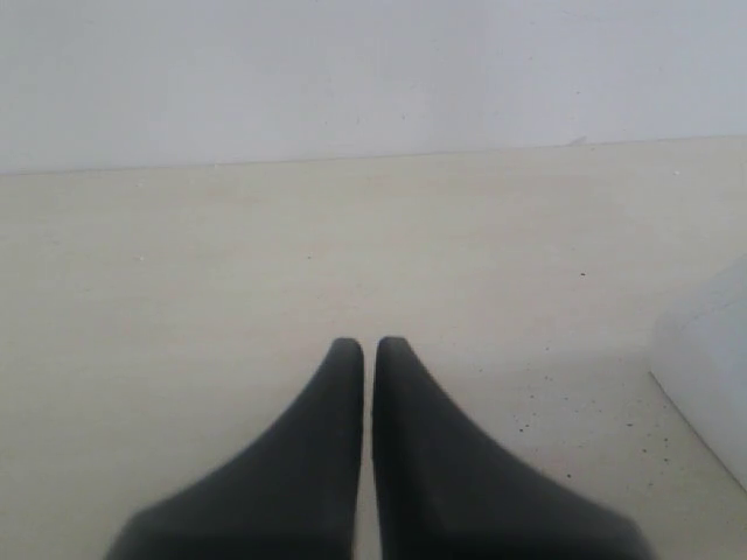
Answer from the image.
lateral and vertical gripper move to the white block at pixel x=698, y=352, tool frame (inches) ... right 6.7, then down 3.3
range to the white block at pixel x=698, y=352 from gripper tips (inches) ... 10.0
